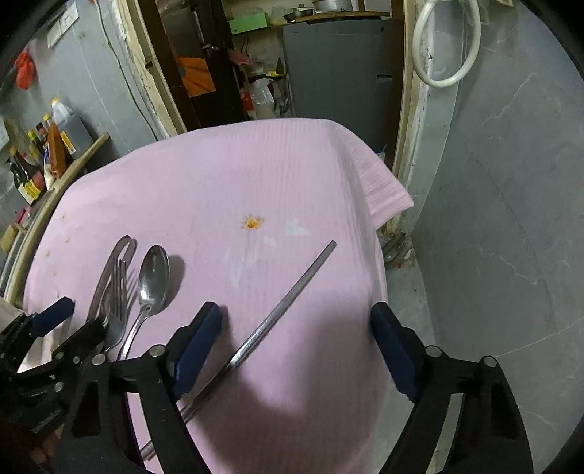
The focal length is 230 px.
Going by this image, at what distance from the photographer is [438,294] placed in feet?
2.270

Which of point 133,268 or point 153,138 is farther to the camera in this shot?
point 153,138

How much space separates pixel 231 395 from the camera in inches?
3.30

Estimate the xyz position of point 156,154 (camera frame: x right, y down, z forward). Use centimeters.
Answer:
(-16.3, -10.8, 21.3)

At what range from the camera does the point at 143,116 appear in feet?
1.519

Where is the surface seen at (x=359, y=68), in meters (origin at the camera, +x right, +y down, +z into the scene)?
(0.259, -0.699, 0.649)

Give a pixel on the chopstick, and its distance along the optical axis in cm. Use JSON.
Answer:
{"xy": [288, 303], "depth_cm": 10.7}

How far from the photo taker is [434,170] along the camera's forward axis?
0.616 m

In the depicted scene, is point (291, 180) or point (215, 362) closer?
point (215, 362)

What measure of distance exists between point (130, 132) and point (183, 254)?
0.665 metres

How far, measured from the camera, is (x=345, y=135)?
0.193 metres

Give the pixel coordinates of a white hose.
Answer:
(445, 47)

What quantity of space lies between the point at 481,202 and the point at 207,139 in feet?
1.985

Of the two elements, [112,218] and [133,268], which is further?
[112,218]

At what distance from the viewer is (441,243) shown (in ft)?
2.168

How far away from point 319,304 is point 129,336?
0.119 metres

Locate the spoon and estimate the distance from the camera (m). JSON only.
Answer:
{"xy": [153, 281], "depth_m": 0.109}

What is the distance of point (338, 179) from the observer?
0.494ft

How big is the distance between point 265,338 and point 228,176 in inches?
5.05

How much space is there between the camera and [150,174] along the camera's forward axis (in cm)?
19.3
